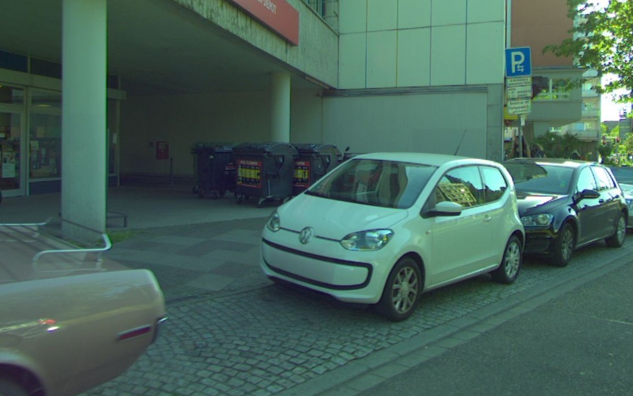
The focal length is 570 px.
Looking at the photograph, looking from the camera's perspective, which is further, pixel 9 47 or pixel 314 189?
pixel 9 47

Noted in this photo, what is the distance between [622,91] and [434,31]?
67.3ft

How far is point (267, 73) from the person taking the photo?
17.3 metres

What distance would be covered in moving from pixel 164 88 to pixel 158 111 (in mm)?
2135

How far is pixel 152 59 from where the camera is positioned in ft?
47.4

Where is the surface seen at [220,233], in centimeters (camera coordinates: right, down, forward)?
(-153, 53, 896)

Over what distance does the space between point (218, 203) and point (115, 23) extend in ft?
15.0

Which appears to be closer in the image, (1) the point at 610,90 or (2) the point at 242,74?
(2) the point at 242,74

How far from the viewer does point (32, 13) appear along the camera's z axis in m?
9.23

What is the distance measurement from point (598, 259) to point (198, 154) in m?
9.15

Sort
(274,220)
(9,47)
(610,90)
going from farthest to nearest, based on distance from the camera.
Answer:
1. (610,90)
2. (9,47)
3. (274,220)

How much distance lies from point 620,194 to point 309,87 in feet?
42.7

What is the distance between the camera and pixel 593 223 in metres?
9.20

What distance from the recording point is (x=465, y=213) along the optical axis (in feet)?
20.2

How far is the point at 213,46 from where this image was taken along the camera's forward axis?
41.7 ft

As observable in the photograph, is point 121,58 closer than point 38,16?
No

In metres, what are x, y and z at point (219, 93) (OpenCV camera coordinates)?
(-4.00, -4.11, 22.77)

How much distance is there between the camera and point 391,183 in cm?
721

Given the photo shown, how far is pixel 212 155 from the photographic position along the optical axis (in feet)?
46.2

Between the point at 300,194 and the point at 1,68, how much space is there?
10060 mm

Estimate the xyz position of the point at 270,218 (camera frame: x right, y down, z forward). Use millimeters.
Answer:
(-493, 211, 5993)

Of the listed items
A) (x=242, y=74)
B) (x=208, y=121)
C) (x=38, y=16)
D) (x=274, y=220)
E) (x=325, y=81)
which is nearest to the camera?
(x=274, y=220)

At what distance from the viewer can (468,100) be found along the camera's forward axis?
19.6 meters
